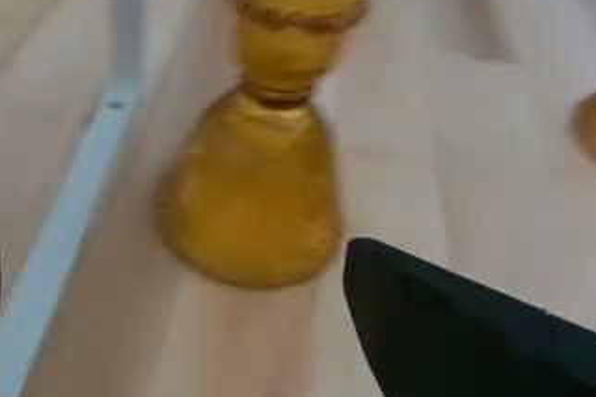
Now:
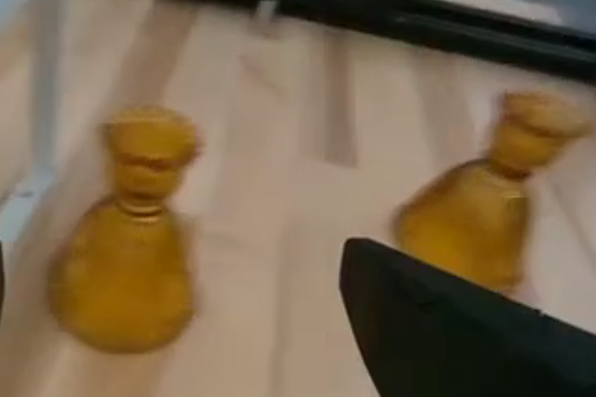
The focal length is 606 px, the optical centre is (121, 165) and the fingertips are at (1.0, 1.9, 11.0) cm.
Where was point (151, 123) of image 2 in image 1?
out of view
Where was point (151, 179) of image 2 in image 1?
[296, 52]
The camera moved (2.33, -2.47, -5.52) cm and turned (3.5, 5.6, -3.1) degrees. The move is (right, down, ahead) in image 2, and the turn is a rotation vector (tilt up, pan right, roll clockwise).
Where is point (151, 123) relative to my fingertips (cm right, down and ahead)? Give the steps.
Match in image 1: out of view, so can't triangulate
Depth by eye ≈ 23.2 cm
Right of the camera = (x - centre x) × depth / focal length = (151 - 121) × 23.2 / 606 = 1.1 cm
Down from the camera = (y - centre y) × depth / focal length = (123 - 165) × 23.2 / 606 = -1.6 cm
From the fingertips = (right, down, depth) - fingertips = (1.1, -1.6, 23.2) - (1.0, 1.9, 11.0) = (0.1, -3.5, 12.2) cm
Would closing now pinch that exact spot? no
